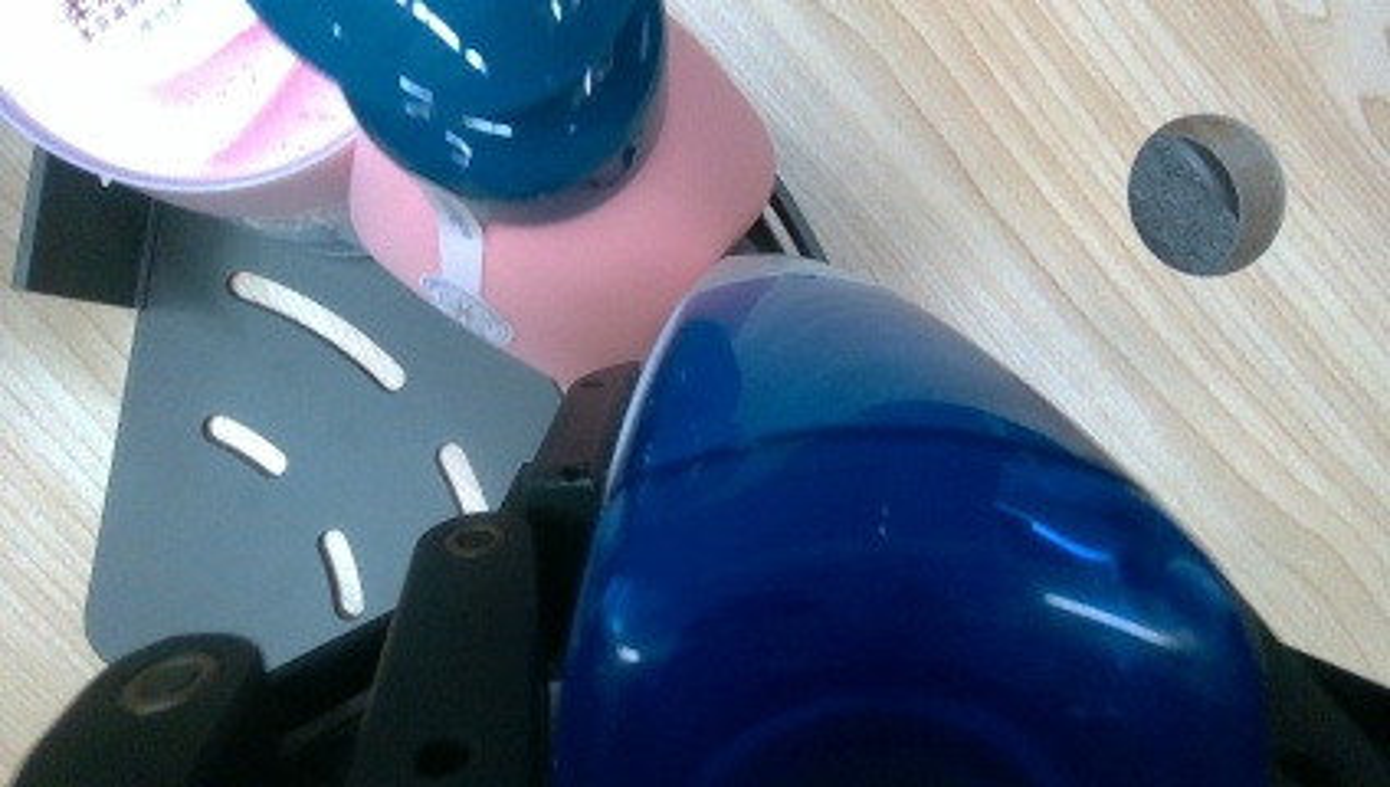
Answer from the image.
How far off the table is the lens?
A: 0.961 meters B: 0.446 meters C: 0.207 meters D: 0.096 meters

C

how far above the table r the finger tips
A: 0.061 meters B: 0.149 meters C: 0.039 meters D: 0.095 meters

D

